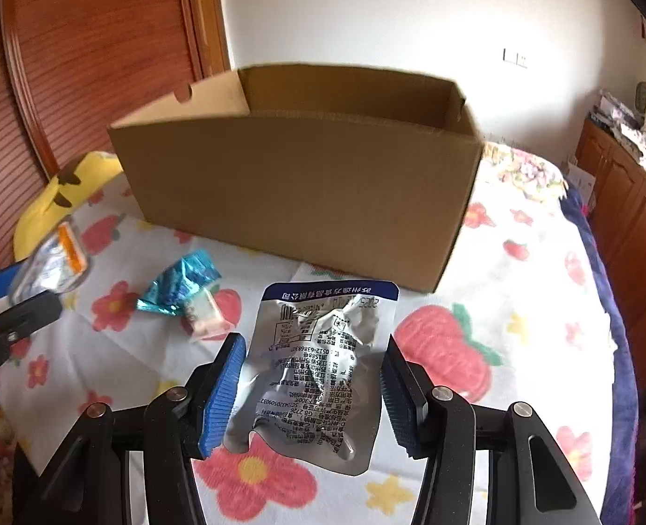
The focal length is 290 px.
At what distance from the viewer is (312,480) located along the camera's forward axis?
0.398 ft

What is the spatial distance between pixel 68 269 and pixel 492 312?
11.42 inches

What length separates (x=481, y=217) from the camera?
274 mm

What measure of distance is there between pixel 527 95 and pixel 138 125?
6.567ft

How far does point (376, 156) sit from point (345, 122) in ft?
0.08

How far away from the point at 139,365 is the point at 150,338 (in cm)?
2.4

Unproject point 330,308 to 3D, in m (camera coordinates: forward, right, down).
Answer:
(0.111, 0.003, 0.018)

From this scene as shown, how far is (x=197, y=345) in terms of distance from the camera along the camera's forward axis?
17.9 cm

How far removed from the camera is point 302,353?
96 mm

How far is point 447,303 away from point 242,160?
17.6 cm

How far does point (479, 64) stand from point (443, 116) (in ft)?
5.23

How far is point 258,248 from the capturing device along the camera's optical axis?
0.778 ft

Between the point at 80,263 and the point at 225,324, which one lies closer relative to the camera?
the point at 80,263

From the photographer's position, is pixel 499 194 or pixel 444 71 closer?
pixel 499 194

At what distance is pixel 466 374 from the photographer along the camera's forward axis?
0.531 feet

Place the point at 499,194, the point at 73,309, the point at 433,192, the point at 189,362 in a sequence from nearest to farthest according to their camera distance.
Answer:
1. the point at 433,192
2. the point at 189,362
3. the point at 73,309
4. the point at 499,194

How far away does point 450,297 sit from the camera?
20.5 cm

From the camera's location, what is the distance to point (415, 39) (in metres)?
1.28

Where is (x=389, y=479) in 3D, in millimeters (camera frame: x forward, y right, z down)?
(120, 38, 117)

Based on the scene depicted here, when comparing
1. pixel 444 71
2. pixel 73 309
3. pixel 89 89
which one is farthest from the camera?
pixel 444 71

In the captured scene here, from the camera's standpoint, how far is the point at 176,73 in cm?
77.9

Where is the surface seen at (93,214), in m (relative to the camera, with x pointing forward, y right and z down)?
(0.301, -0.317, -0.067)
